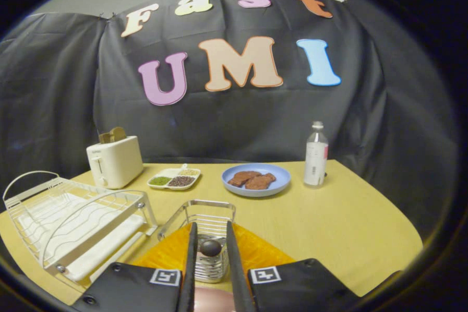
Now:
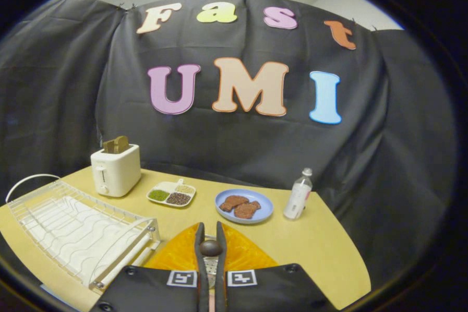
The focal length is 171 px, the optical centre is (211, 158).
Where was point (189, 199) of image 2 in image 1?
[193, 180]
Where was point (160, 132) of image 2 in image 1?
[160, 125]
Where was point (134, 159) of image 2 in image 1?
[133, 150]
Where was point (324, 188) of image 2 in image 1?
[343, 156]
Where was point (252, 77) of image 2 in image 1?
[239, 53]
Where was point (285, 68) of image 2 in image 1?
[270, 40]
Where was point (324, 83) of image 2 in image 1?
[313, 48]
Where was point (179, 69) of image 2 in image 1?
[166, 59]
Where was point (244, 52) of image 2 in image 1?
[226, 33]
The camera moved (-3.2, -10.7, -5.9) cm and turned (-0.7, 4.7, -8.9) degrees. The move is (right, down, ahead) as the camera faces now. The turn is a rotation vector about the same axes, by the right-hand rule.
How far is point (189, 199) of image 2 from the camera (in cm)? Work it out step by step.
In image 1: (193, 180)
Lens distortion: too large to triangulate
Depth by eye ≈ 59.2 cm
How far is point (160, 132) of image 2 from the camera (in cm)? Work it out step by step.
In image 1: (160, 125)
Lens distortion: too large to triangulate
Depth by eye ≈ 94.1 cm
